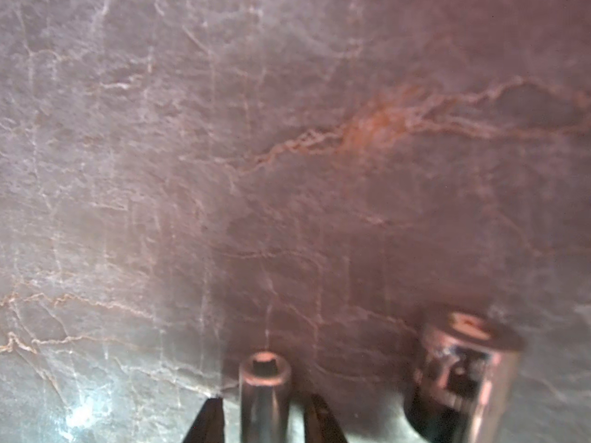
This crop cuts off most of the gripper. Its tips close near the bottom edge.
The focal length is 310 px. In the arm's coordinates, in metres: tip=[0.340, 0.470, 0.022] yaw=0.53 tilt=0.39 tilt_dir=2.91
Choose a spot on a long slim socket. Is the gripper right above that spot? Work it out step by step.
Long slim socket: at (263, 369)
Where the gripper would land: (261, 417)
Error right in the picture ~ 0.001 m
Error up in the picture ~ 0.018 m
Picture right, in the arm's axes = (cos(yaw), sin(yaw)) = (cos(0.53), sin(0.53)) = (0.863, 0.506)
Picture up, in the arm's axes = (-sin(yaw), cos(yaw)) = (-0.506, 0.863)
Move = error right * picture right + error up * picture up = 0.001 * (0.863, 0.506) + 0.018 * (-0.506, 0.863) = (-0.008, 0.016) m
New position = tip + move = (0.340, 0.470) + (-0.008, 0.016) = (0.332, 0.486) m
Length of the move = sqrt((-0.008)**2 + 0.016**2) = 0.018 m
Lined up (within 0.02 m)? 0.018 < 0.02, so yes
